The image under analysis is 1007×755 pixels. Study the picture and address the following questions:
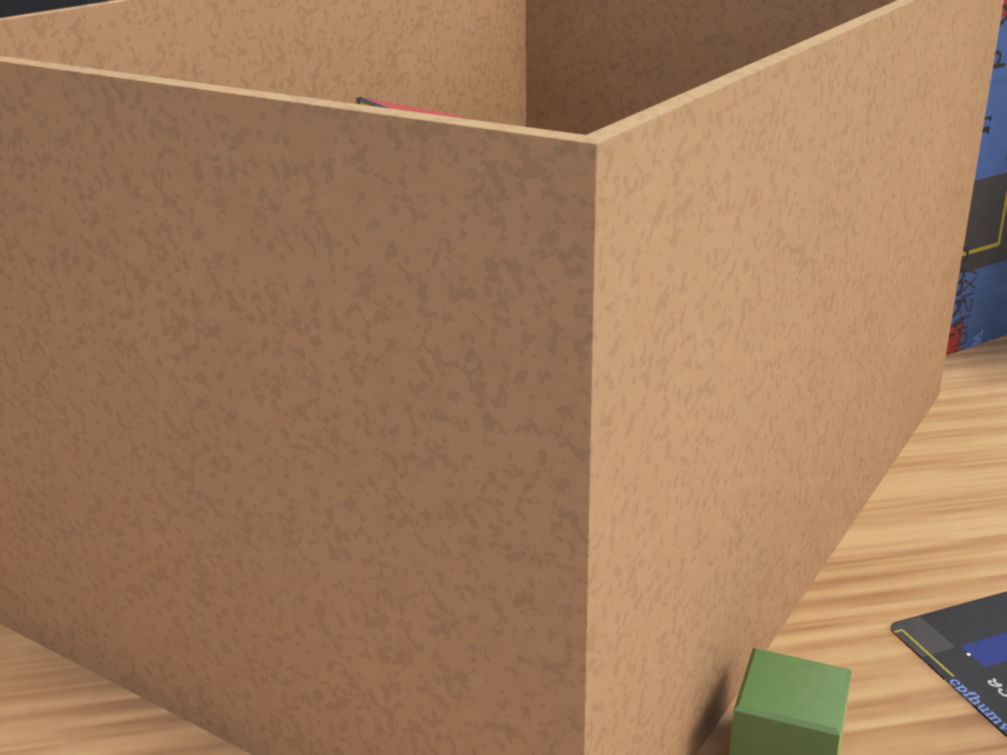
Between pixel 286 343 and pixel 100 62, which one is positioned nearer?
pixel 286 343

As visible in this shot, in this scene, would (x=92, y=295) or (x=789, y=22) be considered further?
(x=789, y=22)

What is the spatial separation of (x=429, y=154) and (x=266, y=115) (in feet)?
0.121

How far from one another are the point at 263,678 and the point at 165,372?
80 millimetres

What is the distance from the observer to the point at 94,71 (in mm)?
237

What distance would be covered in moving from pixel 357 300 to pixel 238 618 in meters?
0.101

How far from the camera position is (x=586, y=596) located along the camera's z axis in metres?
0.214

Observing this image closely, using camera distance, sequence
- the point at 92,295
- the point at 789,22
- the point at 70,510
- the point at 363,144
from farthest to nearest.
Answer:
the point at 789,22 → the point at 70,510 → the point at 92,295 → the point at 363,144

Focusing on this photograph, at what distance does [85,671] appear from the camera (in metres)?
0.328

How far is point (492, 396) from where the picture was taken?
20.8 cm

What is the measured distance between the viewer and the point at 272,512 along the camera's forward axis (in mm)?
256

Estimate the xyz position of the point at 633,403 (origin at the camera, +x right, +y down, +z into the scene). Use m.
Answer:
(0.024, 0.005, 0.212)

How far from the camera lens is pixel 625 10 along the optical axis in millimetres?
485

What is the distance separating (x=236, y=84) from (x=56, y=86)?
13.9 cm

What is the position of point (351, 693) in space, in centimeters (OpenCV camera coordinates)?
(-3.5, 7.2, 26.5)

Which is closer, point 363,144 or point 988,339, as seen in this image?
point 363,144

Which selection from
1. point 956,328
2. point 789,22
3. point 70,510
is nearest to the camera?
point 70,510

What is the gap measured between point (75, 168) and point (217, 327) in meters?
0.047

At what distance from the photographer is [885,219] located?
338 mm

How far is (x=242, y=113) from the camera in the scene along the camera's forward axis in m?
0.216

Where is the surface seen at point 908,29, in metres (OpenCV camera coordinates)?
(0.109, -0.093, 0.313)

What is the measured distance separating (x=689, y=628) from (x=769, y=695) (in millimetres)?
30

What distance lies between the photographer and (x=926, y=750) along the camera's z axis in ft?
0.971
